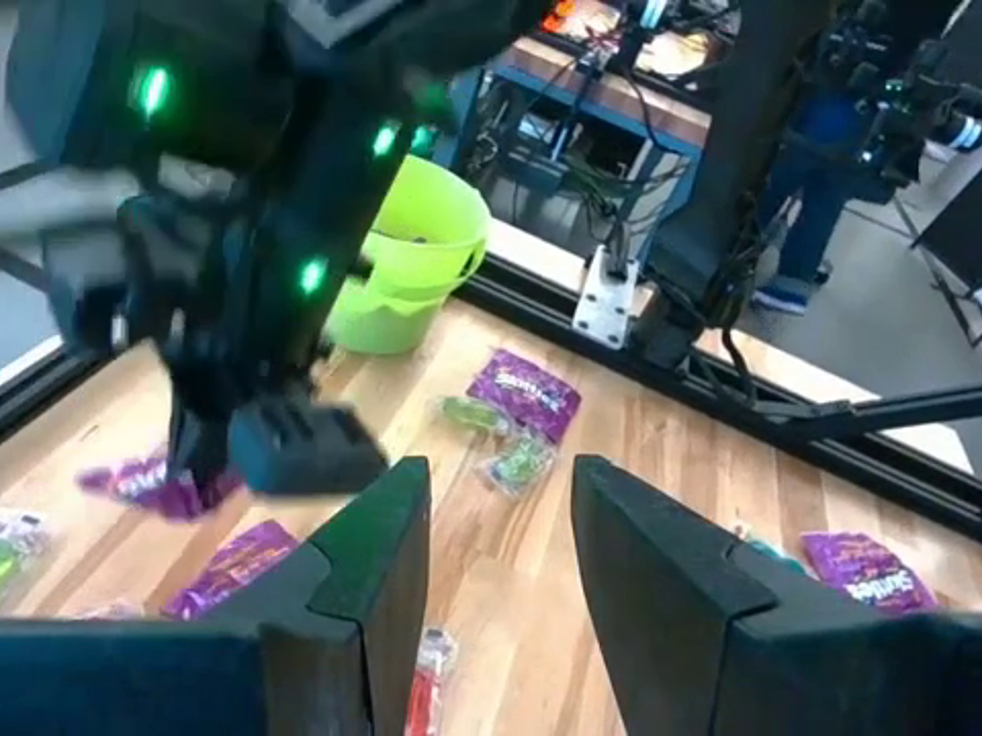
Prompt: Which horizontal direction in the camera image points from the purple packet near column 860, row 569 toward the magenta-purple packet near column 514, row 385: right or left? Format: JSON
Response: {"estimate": "left"}

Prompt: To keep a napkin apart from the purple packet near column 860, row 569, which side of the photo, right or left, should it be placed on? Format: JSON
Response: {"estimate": "left"}

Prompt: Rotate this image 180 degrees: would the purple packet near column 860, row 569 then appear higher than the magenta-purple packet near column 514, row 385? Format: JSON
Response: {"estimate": "yes"}

